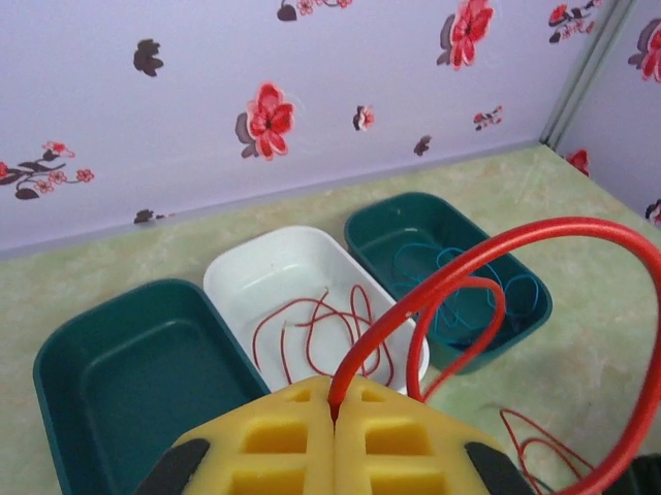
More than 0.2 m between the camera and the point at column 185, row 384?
Yes.
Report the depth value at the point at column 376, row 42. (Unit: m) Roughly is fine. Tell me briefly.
Close to 0.57 m.
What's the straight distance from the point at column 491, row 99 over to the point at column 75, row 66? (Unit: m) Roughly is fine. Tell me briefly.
It comes to 0.64 m.
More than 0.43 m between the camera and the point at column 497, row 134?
Yes.
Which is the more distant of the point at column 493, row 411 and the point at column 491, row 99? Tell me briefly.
The point at column 491, row 99 sits farther back.
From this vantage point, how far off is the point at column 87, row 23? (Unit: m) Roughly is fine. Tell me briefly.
The camera is 0.43 m from the point at column 87, row 23.
